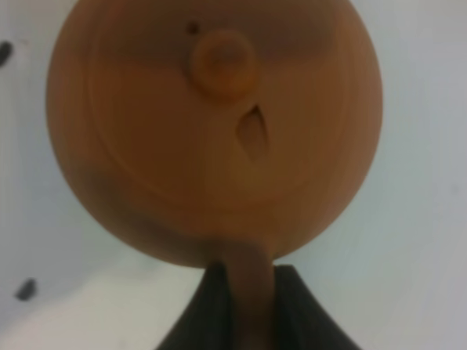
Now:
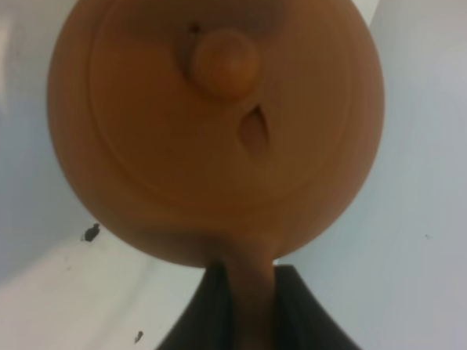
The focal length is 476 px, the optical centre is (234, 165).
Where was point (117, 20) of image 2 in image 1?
out of view
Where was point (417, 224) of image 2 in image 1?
[439, 174]
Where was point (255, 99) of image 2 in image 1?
moved
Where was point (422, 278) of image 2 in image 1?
[460, 246]
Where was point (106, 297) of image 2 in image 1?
out of view
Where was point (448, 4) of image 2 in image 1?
out of view
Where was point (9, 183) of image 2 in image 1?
out of view
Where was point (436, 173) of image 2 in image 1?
[453, 98]
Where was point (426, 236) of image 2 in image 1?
[455, 188]
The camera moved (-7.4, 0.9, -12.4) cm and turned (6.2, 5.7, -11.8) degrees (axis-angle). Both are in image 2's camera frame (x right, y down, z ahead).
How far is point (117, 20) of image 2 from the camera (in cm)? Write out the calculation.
Match in image 1: out of view, so can't triangulate
Estimated depth ≈ 11.9 cm
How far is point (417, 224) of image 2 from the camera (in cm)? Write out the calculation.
Match in image 1: (439, 174)
Lens distortion: small
Corrected for the turn = (439, 174) rotated by (-6.2, -5.7, 11.8) degrees = (376, 260)
Shift in x = 376 − 417 = -41 px
Pixels from centre = 376 − 234 = 142 px
Depth = (focal length × move right − pixels from centre × move ahead) / shift = (476 × (-7.4) − 142 × (-12.4)) / (-41) = (-3522.4 − (-1760.8)) / (-41) = -1761.6 / (-41) = 43.0 cm
